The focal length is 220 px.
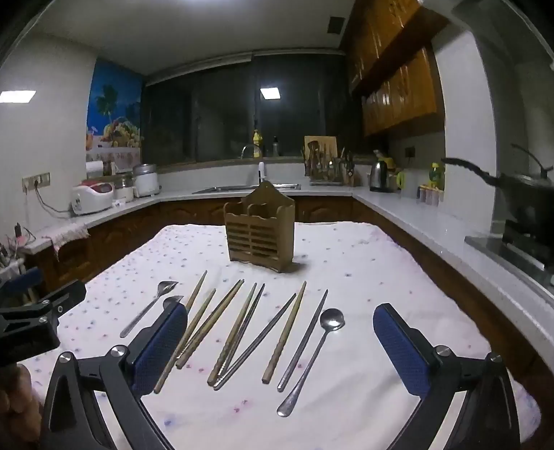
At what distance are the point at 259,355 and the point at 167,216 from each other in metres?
1.611

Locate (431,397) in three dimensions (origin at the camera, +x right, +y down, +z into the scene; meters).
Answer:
(0.047, 0.050, 0.038)

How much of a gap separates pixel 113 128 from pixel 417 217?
2549 millimetres

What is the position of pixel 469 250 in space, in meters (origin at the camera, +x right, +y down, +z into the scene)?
(0.467, 0.053, 0.384)

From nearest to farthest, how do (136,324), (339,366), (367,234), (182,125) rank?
1. (339,366)
2. (136,324)
3. (367,234)
4. (182,125)

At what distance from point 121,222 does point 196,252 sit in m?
0.963

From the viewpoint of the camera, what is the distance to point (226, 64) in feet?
6.212

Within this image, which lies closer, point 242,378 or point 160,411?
point 160,411

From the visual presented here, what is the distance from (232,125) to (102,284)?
206.2 cm

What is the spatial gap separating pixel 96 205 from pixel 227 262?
4.114 feet

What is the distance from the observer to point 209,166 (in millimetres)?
2049

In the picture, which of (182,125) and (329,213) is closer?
(329,213)

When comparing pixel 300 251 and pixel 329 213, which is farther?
pixel 329 213

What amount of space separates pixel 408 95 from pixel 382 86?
17.51 inches

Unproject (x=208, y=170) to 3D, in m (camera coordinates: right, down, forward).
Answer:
(-0.663, -0.537, 2.058)

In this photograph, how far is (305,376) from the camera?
0.681 feet

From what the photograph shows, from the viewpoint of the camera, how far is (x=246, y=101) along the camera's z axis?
2024 mm

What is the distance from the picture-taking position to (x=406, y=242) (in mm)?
644

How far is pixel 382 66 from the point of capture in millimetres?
1059

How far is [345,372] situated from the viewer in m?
0.205

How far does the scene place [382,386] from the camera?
6.89 inches

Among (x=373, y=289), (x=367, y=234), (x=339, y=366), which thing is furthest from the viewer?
(x=367, y=234)

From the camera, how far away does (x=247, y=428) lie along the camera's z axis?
142mm
